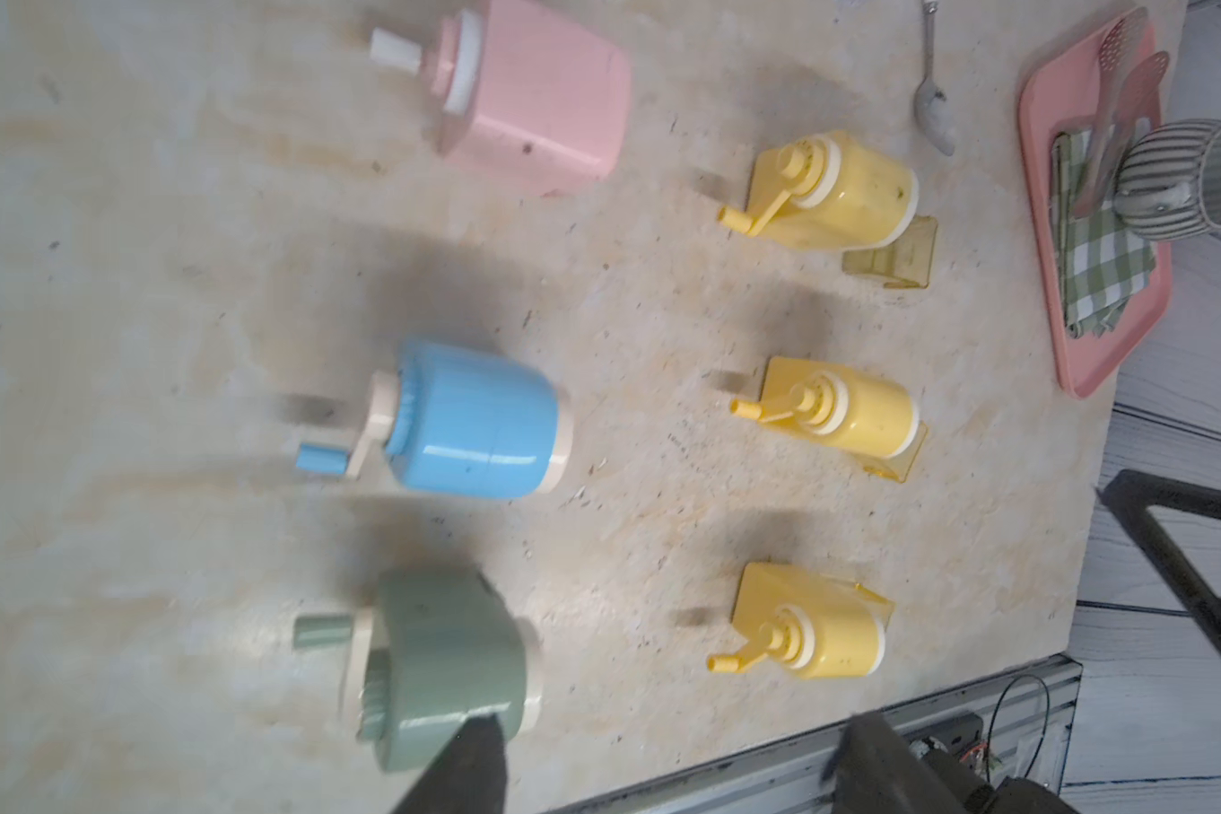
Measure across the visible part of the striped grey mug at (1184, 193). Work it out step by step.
Actual size ≈ 9.8 cm
Edges: (1170, 122), (1193, 235)
Size in pixels = √((1193 − 1170)² + (235 − 122)²) = 115 px
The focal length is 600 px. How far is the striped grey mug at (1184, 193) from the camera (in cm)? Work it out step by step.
Depth = focal length × actual size ÷ size in pixels = 600 × 9.8 ÷ 115 = 51.1 cm
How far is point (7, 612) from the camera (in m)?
0.235
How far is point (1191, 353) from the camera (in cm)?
65.4
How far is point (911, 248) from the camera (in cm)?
42.3
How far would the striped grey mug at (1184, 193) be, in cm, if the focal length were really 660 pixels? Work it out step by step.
Depth = focal length × actual size ÷ size in pixels = 660 × 9.8 ÷ 115 = 56.2 cm
